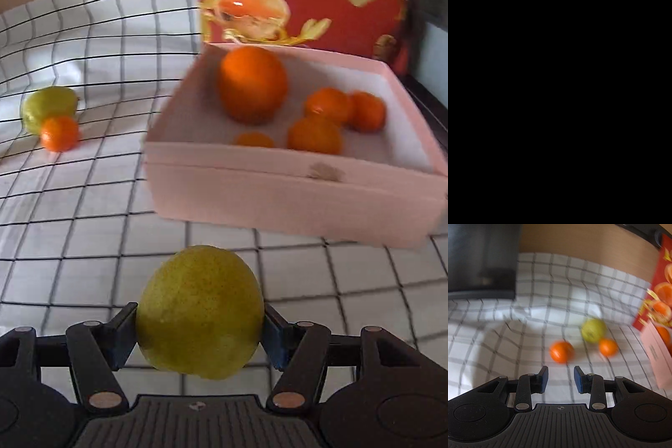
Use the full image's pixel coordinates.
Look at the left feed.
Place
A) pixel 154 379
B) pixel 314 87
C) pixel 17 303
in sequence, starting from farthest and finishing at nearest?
pixel 314 87 > pixel 17 303 > pixel 154 379

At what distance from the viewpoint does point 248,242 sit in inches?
8.27

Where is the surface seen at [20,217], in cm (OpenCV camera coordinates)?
(-18.2, -0.8, 23.7)

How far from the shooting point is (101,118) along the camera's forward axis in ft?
1.096

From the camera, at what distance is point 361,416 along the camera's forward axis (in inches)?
1.92

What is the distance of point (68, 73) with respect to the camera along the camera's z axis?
1.081 ft

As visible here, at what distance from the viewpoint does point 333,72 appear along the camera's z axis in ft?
0.945

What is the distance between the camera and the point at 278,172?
175 mm

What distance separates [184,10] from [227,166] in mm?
309

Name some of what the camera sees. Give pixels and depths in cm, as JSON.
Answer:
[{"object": "yellow-green pear", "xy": [200, 312], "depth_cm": 9.4}]

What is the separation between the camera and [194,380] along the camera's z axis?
0.152m

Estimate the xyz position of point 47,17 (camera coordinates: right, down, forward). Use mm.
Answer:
(-248, -308, 324)

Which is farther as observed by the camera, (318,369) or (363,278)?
(363,278)

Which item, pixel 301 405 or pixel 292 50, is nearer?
pixel 301 405

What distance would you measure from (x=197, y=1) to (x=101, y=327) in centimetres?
41.2

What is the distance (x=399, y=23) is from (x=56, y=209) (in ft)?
1.276

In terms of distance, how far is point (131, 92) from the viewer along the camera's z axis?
0.362m

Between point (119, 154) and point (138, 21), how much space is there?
226 millimetres
